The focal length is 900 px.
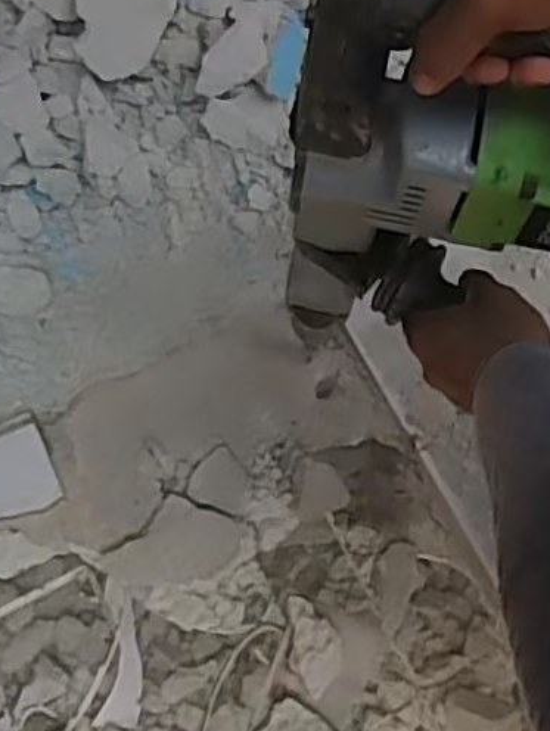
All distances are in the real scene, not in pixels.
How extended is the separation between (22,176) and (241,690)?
0.733 metres

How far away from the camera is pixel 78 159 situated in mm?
943

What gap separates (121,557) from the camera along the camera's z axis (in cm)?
86.5

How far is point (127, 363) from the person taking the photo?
0.929m

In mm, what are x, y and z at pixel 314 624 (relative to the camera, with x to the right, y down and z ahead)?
(38, 230, 866)

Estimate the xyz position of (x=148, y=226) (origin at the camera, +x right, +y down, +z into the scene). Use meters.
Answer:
(-0.136, -0.151, 0.970)

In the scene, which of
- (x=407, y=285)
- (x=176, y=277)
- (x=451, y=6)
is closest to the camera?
(x=451, y=6)

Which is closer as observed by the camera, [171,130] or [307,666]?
[307,666]

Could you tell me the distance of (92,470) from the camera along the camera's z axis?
0.888m

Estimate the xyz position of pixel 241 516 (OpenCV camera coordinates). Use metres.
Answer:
(-0.030, 0.137, 0.876)

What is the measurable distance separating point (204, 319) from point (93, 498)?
0.667 feet

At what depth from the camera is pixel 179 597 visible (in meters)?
0.885

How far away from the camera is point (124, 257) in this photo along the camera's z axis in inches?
38.15

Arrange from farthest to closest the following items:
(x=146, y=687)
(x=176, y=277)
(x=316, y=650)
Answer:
(x=146, y=687)
(x=176, y=277)
(x=316, y=650)

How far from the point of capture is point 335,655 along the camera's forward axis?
0.849m

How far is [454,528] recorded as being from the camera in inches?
34.50

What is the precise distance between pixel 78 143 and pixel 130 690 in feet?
2.388

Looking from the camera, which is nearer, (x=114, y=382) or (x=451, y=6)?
(x=451, y=6)

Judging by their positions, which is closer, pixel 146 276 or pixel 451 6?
pixel 451 6

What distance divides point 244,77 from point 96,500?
452 millimetres

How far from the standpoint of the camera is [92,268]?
96.0cm

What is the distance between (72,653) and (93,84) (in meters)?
0.752

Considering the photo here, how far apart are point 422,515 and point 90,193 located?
0.472 metres
